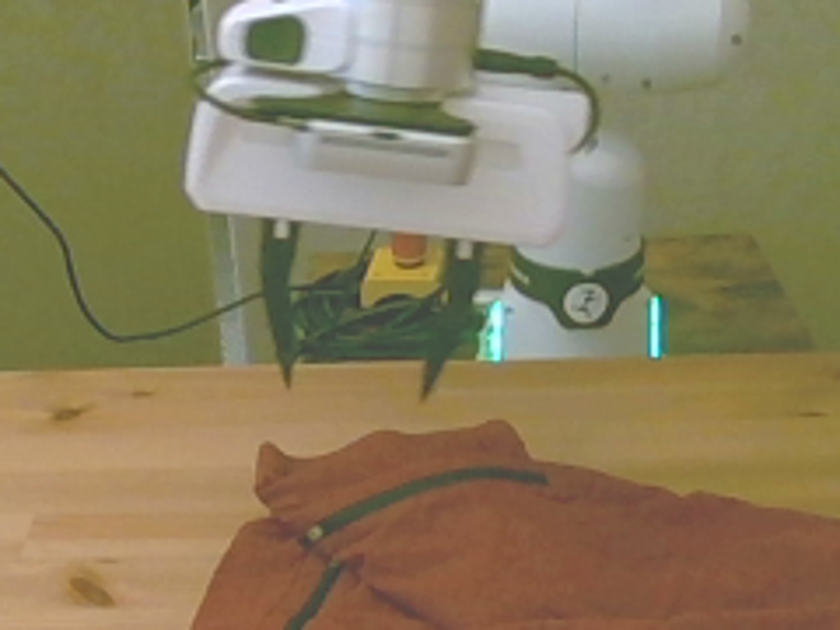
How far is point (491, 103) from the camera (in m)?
0.692
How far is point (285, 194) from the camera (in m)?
0.715
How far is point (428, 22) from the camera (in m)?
0.651
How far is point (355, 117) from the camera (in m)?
0.686
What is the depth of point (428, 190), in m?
0.713
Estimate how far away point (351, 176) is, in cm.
71.0
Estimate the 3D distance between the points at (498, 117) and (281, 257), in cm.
13.8
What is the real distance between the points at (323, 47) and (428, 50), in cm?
5.1
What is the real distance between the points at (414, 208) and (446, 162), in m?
0.029
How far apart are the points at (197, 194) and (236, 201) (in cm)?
2.0
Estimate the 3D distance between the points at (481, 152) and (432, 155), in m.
0.025
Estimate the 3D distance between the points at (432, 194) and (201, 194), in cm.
12.1
